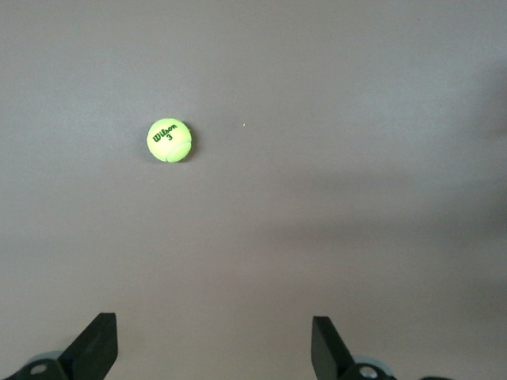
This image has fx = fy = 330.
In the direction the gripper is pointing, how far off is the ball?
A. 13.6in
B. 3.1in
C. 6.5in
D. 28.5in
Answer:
A.
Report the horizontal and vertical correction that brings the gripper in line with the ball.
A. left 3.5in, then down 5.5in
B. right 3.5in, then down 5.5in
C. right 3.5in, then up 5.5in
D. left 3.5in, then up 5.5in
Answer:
D.
